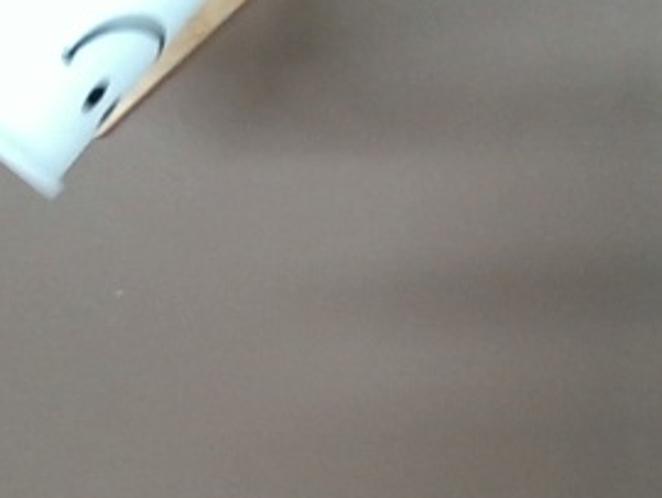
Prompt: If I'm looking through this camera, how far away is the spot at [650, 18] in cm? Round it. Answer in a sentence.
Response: The range from the camera to the spot at [650, 18] is 53 cm.

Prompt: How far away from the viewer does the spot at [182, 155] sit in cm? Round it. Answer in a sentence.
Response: In camera coordinates, the spot at [182, 155] has a depth of 55 cm.

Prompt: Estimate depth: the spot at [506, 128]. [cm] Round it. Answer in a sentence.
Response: The camera sees the spot at [506, 128] at a depth of 54 cm.

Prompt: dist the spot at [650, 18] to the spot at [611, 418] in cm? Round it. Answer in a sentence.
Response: The distance from the spot at [650, 18] to the spot at [611, 418] is 24 cm.

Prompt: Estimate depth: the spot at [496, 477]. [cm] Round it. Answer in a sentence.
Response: In this image, the depth of the spot at [496, 477] is roughly 58 cm.

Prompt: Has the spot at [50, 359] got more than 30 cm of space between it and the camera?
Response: Yes.

